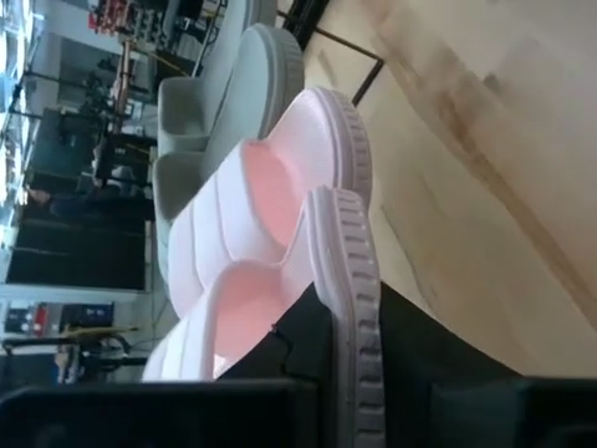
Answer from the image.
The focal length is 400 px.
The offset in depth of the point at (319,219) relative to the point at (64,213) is -154.5 in.
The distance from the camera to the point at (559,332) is 9.7 in.
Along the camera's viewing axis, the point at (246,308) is 6.2 in out.
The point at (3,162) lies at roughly 158.6 in from the camera.
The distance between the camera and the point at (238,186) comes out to 8.0 in.
